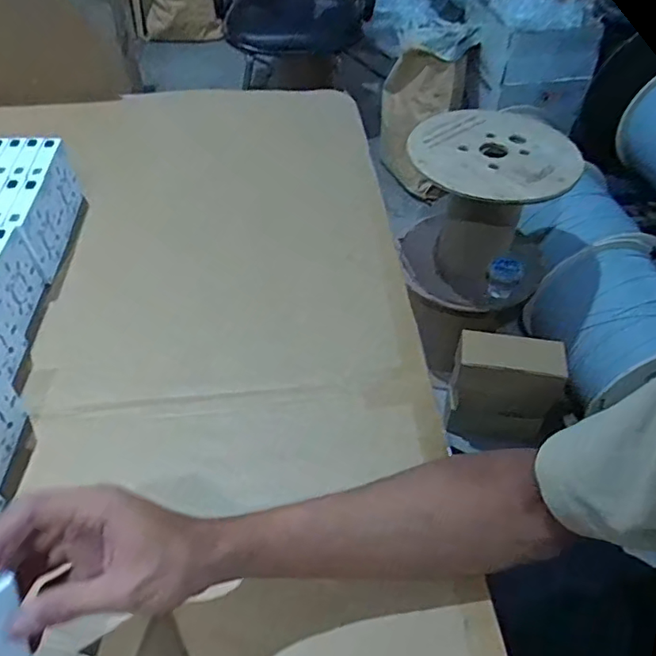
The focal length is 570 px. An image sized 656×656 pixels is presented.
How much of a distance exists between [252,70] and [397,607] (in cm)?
213.3

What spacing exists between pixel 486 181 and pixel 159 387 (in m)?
0.76

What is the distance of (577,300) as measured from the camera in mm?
1239

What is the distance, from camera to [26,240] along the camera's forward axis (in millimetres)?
606

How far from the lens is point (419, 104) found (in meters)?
1.84

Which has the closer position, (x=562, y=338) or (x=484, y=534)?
(x=484, y=534)

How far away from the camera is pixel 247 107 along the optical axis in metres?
0.98

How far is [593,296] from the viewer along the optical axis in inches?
48.89

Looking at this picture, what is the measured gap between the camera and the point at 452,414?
1.33 meters

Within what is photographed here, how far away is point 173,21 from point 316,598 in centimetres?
264.4

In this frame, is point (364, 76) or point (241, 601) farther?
point (364, 76)

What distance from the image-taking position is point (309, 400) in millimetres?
554

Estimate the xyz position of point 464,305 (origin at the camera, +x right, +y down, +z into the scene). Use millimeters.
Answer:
(297, -49, 1240)

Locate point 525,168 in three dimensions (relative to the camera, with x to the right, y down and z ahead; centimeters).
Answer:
(38.7, -31.3, 112.0)

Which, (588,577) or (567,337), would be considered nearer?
(588,577)

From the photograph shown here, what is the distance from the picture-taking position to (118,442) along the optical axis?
518 mm

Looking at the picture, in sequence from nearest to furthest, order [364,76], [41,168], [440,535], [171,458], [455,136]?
[440,535], [171,458], [41,168], [455,136], [364,76]

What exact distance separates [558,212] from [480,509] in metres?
1.15

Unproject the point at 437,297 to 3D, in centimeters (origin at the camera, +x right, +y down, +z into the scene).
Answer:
(24.2, -6.7, 126.1)

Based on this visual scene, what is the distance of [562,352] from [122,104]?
0.96m

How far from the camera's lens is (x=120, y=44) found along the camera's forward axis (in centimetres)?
184.5

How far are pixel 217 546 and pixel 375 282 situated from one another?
383 millimetres

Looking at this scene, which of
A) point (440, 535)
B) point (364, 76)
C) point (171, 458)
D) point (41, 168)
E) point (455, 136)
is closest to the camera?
point (440, 535)
